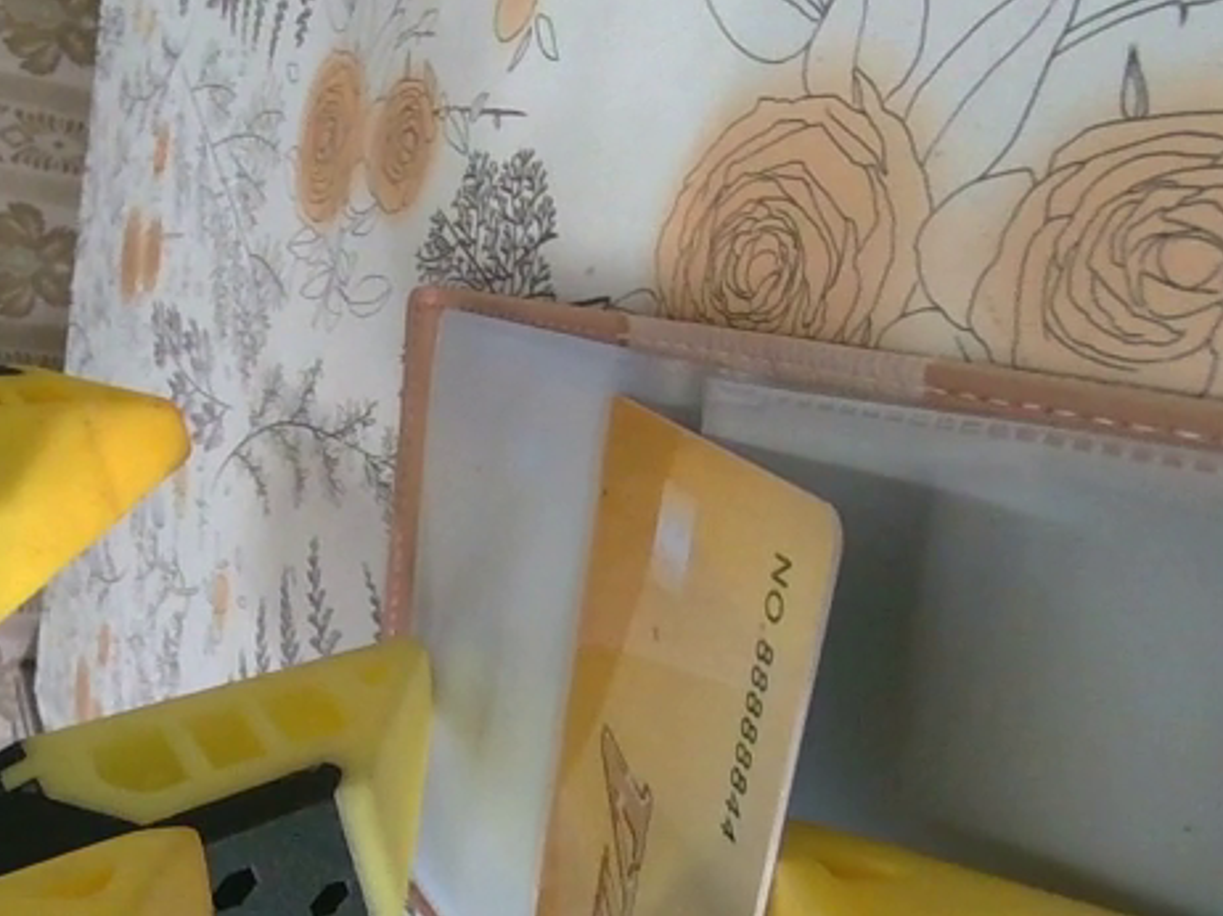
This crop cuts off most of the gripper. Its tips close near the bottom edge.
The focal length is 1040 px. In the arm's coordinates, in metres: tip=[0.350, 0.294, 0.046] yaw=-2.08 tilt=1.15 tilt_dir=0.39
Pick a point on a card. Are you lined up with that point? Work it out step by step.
Card: pixel (676, 721)
Going straight down, the gripper lands at: (640, 851)
Error right in the picture ≈ 0.006 m
Error up in the picture ≈ 0.012 m
Picture right, in the arm's axes = (cos(yaw), sin(yaw)) = (cos(-2.08), sin(-2.08)) = (-0.487, -0.873)
Picture up, in the arm's axes = (-sin(yaw), cos(yaw)) = (0.873, -0.487)
Move = error right * picture right + error up * picture up = 0.006 * (-0.487, -0.873) + 0.012 * (0.873, -0.487) = (0.008, -0.011) m
Goal = tip + move = (0.350, 0.294) + (0.008, -0.011) = (0.358, 0.283) m
Distance to move = sqrt(0.008^2 + (-0.011)^2) = 0.014 m
Lined up (within 0.02 m)? 0.014 < 0.02, so yes
